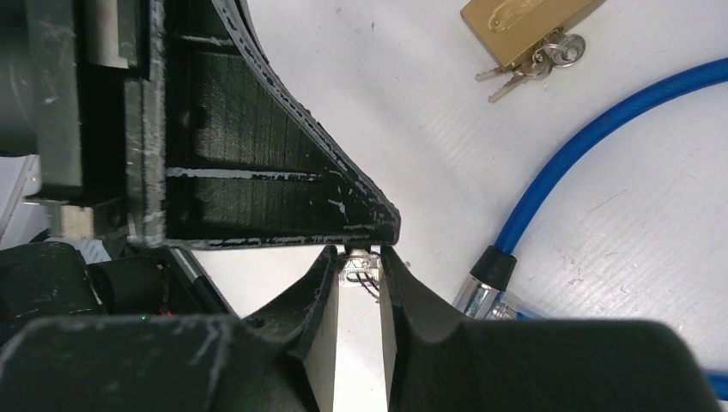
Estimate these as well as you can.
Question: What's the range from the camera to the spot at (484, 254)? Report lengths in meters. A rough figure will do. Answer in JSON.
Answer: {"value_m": 0.23}

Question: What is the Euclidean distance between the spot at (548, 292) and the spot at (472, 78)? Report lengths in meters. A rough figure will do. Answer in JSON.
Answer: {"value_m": 0.15}

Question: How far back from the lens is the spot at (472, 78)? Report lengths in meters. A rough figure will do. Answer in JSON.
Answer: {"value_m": 0.25}

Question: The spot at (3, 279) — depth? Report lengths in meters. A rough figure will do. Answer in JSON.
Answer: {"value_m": 0.27}

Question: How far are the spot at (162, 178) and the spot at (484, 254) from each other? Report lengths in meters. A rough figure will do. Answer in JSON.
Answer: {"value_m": 0.19}

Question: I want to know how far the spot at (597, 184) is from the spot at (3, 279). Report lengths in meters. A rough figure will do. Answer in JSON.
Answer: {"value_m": 0.41}

